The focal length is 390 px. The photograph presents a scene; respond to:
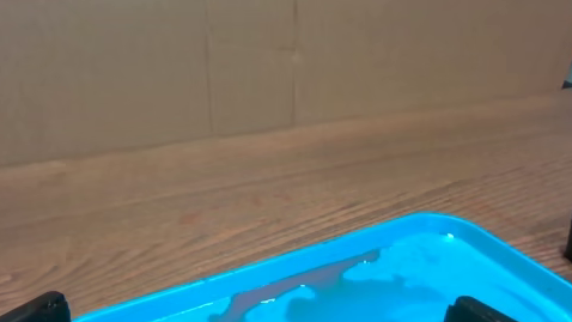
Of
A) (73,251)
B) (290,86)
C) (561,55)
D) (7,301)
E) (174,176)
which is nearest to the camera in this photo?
(7,301)

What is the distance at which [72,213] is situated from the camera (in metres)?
0.432

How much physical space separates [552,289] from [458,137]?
36.2 centimetres

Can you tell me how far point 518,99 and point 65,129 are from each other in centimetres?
86.9

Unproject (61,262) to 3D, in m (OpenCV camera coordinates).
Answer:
(-0.219, 0.099, 0.359)

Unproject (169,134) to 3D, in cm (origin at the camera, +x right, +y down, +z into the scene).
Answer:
(-18.8, -4.2, 61.4)

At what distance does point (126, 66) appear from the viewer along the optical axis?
21.69 inches

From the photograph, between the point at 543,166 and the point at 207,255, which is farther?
the point at 543,166

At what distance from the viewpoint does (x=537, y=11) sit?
809mm

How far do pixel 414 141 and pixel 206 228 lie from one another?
0.381 m

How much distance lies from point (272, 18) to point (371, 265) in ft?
1.352

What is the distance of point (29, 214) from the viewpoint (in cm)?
42.7

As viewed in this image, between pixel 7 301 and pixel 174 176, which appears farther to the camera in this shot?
pixel 174 176

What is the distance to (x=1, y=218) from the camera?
1.380 ft

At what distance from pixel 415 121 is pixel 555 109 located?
303 millimetres

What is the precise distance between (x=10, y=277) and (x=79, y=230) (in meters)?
0.081

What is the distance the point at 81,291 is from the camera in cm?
32.7

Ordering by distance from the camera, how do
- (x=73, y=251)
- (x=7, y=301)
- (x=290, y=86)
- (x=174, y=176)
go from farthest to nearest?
(x=290, y=86), (x=174, y=176), (x=73, y=251), (x=7, y=301)

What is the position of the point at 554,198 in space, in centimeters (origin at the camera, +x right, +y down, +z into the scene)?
(32.8, 4.6, 49.4)

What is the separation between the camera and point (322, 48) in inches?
25.99

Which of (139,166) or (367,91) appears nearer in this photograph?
(139,166)

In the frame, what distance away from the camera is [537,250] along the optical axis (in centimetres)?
39.9

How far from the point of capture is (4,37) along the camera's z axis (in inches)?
18.93
